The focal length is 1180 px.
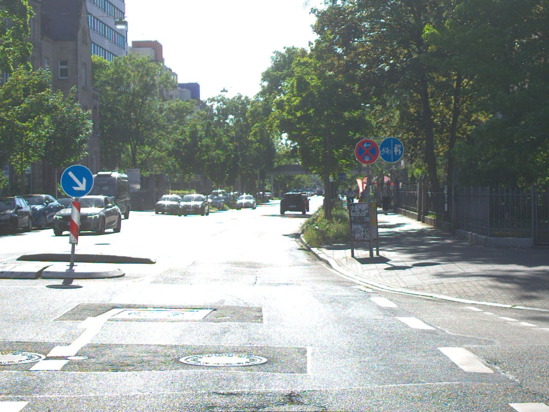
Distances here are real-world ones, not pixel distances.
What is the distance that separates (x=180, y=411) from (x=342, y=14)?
35.8 m

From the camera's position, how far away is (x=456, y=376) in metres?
9.69

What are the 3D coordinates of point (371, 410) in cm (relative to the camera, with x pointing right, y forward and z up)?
(68, 821, -142)

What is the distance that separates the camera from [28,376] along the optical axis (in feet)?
31.6

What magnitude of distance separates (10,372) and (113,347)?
5.38 feet

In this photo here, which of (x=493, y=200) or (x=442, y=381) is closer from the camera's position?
(x=442, y=381)

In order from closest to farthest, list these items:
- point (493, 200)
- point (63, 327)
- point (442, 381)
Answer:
point (442, 381) → point (63, 327) → point (493, 200)

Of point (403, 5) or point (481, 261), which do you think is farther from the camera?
point (403, 5)

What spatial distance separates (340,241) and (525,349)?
22647 millimetres

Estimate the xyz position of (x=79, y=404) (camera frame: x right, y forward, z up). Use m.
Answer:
(-1.40, 8.45, -1.42)

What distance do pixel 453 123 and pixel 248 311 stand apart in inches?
1283

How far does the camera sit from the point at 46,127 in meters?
52.5

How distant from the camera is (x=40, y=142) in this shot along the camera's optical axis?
57210 mm

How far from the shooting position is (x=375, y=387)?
9.19 meters

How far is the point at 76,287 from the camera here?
18.3 metres

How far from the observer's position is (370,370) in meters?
9.94

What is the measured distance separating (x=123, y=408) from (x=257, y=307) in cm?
737

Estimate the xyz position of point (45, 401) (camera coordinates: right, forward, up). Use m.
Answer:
(-1.66, 8.51, -1.41)

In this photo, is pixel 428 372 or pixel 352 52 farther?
pixel 352 52

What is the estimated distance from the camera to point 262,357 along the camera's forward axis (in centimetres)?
1076

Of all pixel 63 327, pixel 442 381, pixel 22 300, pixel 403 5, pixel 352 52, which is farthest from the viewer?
pixel 352 52

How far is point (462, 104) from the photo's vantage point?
47.1 m

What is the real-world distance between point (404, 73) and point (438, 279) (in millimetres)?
23800
